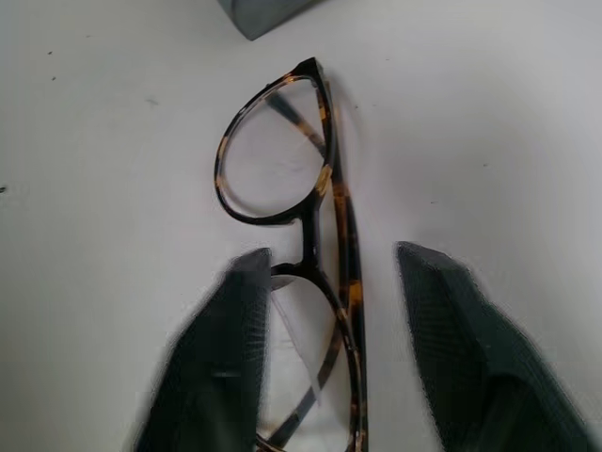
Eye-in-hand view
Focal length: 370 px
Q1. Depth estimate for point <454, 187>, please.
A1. About 0.127 meters.

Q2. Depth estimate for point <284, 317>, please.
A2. About 0.118 meters.

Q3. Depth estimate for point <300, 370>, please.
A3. About 0.114 meters.

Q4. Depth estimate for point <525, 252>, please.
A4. About 0.117 meters.

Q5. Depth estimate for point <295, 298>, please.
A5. About 0.119 meters.

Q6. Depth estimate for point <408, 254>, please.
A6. About 0.108 meters.

